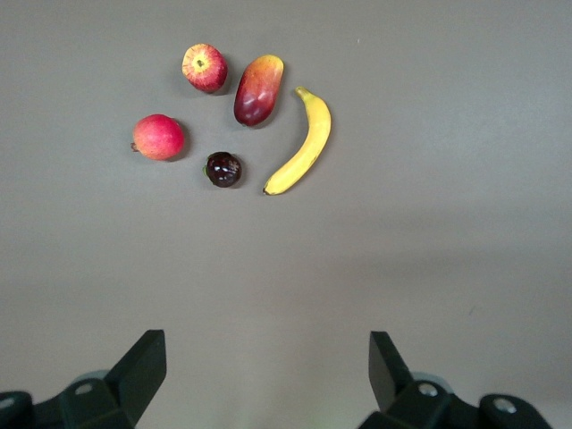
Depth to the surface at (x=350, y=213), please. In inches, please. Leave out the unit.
25
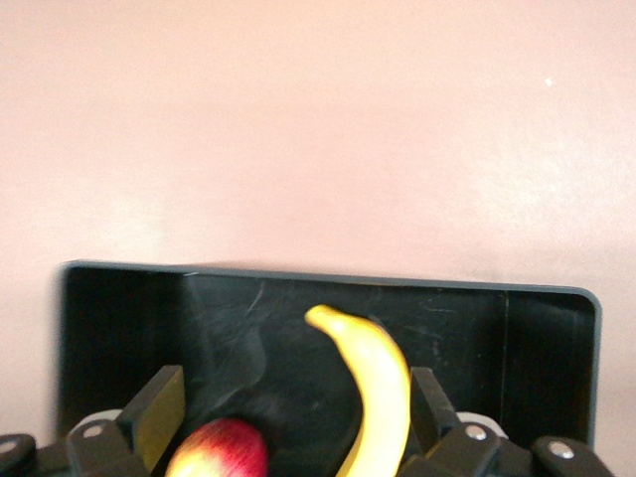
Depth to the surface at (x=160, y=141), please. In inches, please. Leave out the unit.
13
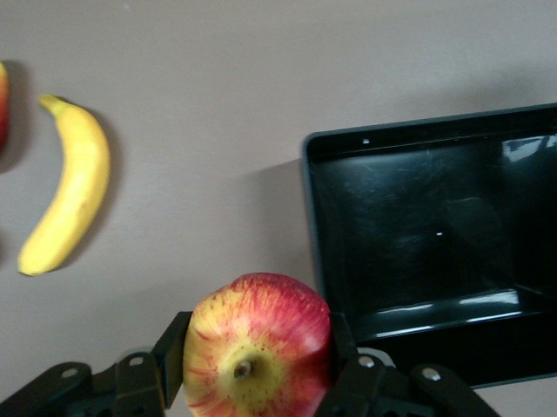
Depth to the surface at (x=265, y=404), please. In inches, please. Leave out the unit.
5
